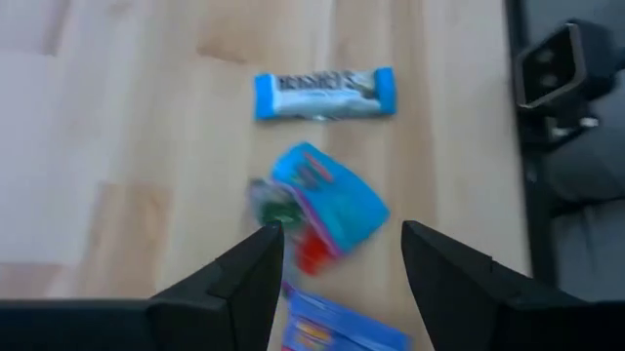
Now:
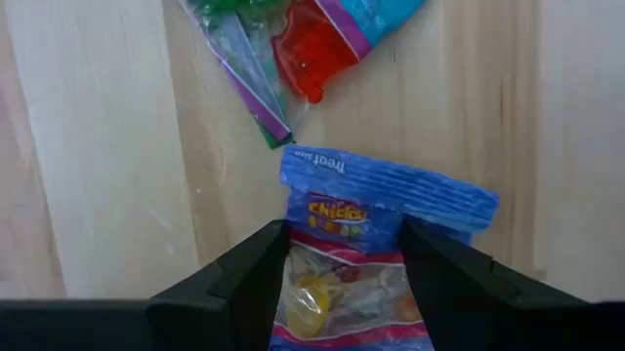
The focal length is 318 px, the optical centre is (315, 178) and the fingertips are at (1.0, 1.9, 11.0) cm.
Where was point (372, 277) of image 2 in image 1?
out of view
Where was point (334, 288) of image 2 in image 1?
out of view
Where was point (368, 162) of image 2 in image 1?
[336, 307]
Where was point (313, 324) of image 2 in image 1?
out of view
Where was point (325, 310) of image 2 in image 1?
out of view
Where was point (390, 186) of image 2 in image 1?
[346, 321]
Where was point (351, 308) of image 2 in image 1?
out of view
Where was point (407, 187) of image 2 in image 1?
[356, 324]
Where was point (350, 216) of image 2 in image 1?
[320, 337]
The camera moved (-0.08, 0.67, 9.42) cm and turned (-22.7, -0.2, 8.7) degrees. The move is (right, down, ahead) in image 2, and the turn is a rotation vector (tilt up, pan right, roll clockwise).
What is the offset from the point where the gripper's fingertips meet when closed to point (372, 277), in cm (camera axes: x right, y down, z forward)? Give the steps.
Same point in image 1: out of view, so can't triangulate
Depth by eye ≈ 10.4 cm
Right of the camera = (x - centre x) × depth / focal length = (372 - 315) × 10.4 / 318 = 1.9 cm
Down from the camera = (y - centre y) × depth / focal length = (277 - 178) × 10.4 / 318 = 3.2 cm
From the fingertips = (right, down, depth) - fingertips = (1.9, 3.2, 10.4) - (1.0, 1.9, 11.0) = (0.9, 1.3, -0.6) cm
Between the fingers? maybe
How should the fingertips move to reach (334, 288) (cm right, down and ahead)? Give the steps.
Same point in image 1: out of view, so can't triangulate
Depth by eye ≈ 10.5 cm
Right of the camera = (x - centre x) × depth / focal length = (334 - 315) × 10.5 / 318 = 0.6 cm
Down from the camera = (y - centre y) × depth / focal length = (288 - 178) × 10.5 / 318 = 3.6 cm
From the fingertips = (right, down, depth) - fingertips = (0.6, 3.6, 10.5) - (1.0, 1.9, 11.0) = (-0.4, 1.7, -0.5) cm
Between the fingers? maybe
